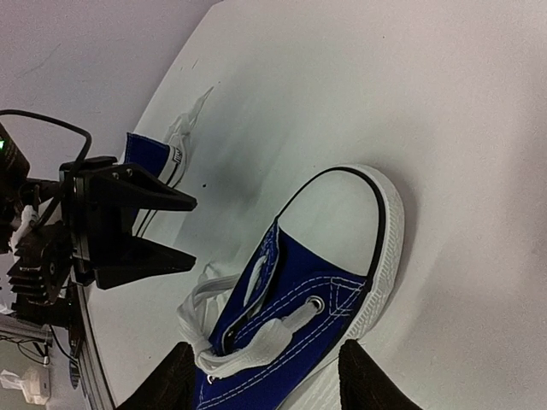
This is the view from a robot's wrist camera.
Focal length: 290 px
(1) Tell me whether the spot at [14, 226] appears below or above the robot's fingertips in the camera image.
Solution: above
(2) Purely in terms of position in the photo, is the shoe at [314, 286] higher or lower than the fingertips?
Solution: higher
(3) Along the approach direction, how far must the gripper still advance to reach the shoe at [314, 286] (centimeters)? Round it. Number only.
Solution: 4
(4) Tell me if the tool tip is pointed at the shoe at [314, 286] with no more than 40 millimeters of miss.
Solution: yep
